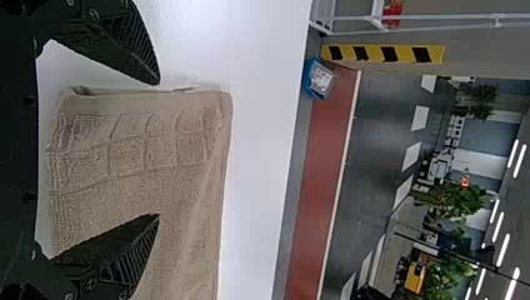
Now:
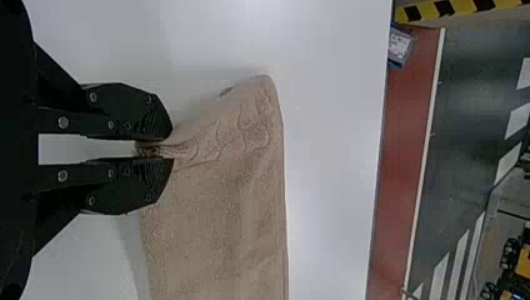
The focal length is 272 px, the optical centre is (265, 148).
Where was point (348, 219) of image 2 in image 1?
[249, 257]
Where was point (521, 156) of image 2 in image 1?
[413, 187]
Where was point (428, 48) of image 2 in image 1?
[347, 85]
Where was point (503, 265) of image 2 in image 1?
[396, 281]
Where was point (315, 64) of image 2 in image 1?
[217, 81]
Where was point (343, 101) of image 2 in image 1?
[249, 127]
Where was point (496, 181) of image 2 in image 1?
[394, 207]
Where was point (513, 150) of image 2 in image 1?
[407, 181]
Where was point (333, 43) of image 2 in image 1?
[240, 61]
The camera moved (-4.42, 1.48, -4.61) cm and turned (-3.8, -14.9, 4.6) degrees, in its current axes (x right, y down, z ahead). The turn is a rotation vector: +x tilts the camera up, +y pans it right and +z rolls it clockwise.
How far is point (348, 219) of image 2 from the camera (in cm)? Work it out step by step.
Match in image 1: (249, 257)
Lens distortion: small
Corrected for the turn = (249, 257) rotated by (3.8, 14.9, -4.6) degrees = (328, 237)
Disparity in x = 328 - 348 = -20 px
Pixels from centre = 328 - 265 = 63 px
Depth = (focal length × move right - pixels from centre × move ahead) / disparity = (272 × (-4.42) - 63 × (-4.61)) / (-20) = (-1202.24 - (-290.43)) / (-20) = -911.81 / (-20) = 45.6 cm
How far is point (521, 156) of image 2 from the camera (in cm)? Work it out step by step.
Match in image 1: (413, 187)
Lens distortion: small
Corrected for the turn = (413, 187) rotated by (3.8, 14.9, -4.6) degrees = (524, 157)
Disparity in x = 524 - 521 = 3 px, too small to triangulate
Depth by eye ≈ 667.3 cm
